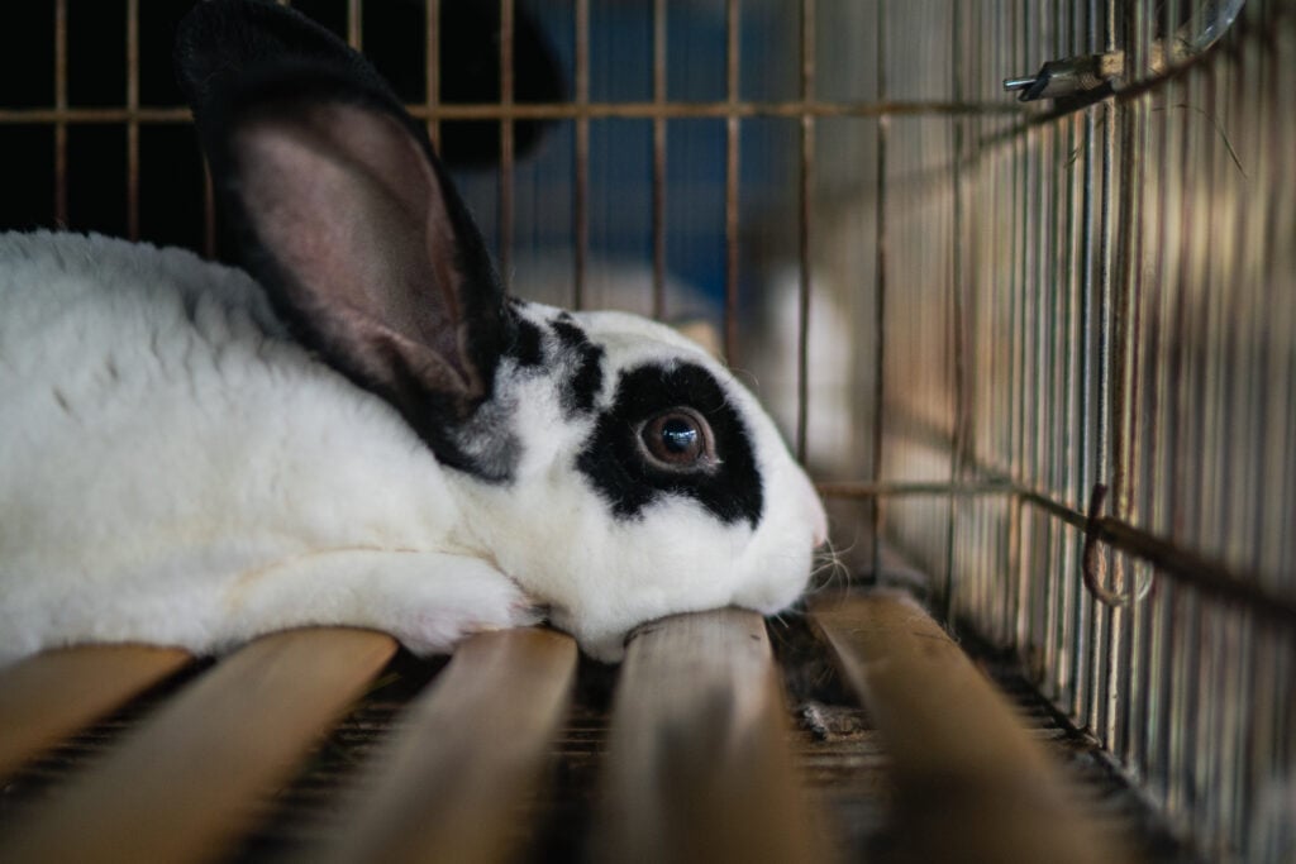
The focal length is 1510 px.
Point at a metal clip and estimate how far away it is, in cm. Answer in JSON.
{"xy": [1097, 563], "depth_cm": 52.3}
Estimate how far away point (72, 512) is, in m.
0.48
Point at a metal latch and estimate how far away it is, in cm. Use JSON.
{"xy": [1068, 76], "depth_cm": 53.8}
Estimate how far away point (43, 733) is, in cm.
41.4
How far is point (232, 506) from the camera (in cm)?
49.6
